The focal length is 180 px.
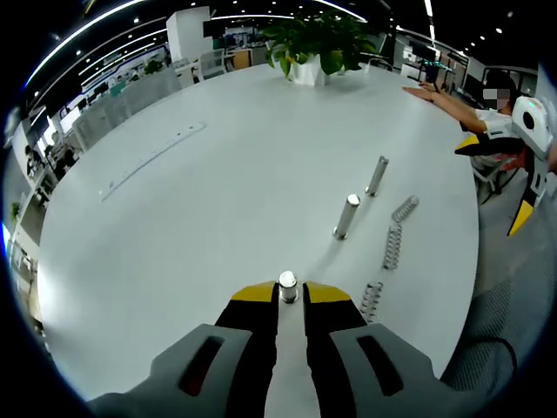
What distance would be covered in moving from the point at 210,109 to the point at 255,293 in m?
0.505

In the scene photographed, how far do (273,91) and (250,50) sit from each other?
12.810 ft

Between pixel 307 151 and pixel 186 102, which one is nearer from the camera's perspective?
pixel 307 151

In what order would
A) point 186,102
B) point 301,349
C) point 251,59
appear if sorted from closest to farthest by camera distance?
point 301,349
point 186,102
point 251,59

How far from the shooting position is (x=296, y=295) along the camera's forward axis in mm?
147

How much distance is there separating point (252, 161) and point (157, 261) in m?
0.193

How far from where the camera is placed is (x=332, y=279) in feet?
0.522

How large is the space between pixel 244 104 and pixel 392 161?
0.384 m

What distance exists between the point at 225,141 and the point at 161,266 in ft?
0.786

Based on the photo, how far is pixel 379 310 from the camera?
135mm

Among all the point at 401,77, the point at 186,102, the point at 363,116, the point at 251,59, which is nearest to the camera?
the point at 363,116

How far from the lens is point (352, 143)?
11.87 inches

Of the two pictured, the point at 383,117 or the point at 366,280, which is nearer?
the point at 366,280

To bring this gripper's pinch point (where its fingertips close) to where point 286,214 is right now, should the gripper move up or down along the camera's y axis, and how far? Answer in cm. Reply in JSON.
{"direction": "up", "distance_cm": 4.6}

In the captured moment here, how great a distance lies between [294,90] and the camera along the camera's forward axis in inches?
20.00

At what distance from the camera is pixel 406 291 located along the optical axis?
0.469 ft

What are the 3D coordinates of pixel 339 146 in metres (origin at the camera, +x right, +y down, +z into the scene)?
(0.090, -0.096, 0.293)

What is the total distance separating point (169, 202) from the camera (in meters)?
0.224

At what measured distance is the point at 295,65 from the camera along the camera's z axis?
50.6 centimetres

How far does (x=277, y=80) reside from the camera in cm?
61.0

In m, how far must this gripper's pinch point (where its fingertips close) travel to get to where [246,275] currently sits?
0.065

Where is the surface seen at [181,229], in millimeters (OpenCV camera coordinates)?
(-127, 31, 196)

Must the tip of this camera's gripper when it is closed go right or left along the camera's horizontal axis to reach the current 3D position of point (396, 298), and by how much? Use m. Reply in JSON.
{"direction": "right", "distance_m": 0.104}

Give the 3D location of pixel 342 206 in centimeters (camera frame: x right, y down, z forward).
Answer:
(6.6, 0.4, 21.3)

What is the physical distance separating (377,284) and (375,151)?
0.747 ft

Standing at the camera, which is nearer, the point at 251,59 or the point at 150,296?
the point at 150,296

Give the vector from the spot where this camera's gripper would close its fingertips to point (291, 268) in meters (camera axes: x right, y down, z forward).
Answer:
(0.001, 0.003, 0.053)
